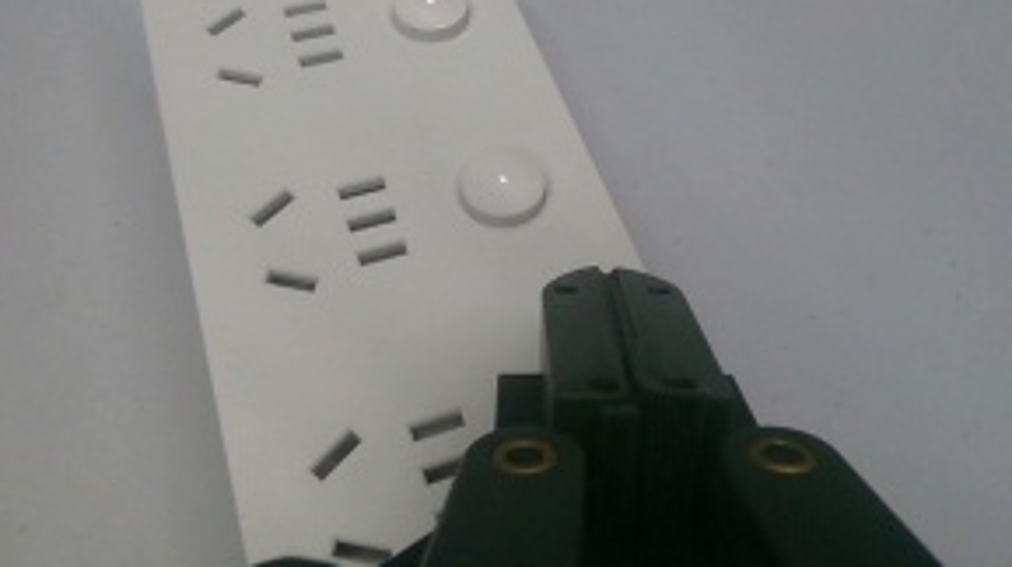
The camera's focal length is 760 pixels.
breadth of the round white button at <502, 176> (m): 0.014
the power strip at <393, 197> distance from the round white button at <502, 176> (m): 0.018
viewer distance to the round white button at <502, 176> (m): 0.124
